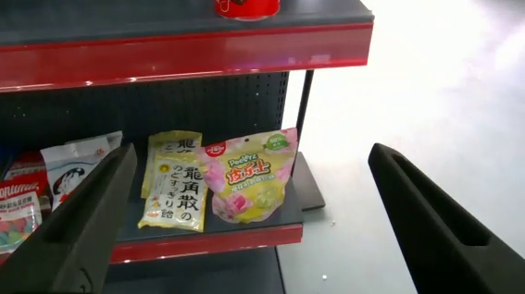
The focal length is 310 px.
gripper opening for the yellow packet located at [176, 201] (cm): 12
closer one (the red can located at [250, 13], the yellow packet located at [176, 201]): red can
